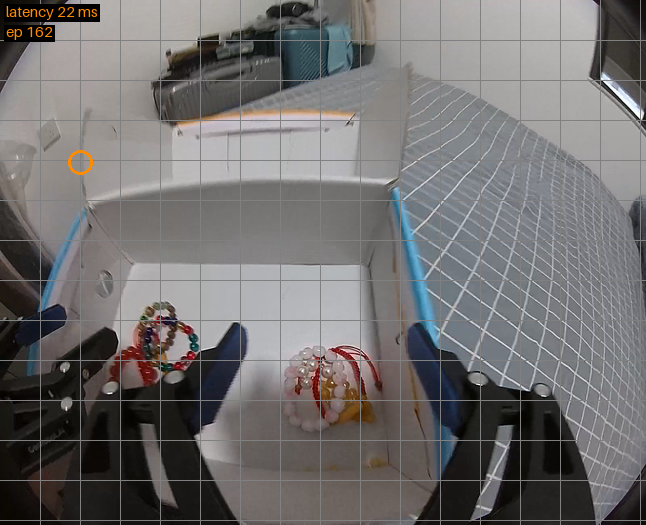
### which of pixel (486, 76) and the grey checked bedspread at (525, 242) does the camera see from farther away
pixel (486, 76)

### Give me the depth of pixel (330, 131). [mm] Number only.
379

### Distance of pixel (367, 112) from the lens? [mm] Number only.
326

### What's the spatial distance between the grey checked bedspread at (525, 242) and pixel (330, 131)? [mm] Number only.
405

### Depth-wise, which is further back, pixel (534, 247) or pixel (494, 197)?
pixel (494, 197)

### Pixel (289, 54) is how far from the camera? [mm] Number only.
669

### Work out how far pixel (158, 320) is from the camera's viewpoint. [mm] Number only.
215

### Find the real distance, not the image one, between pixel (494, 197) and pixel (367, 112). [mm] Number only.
322

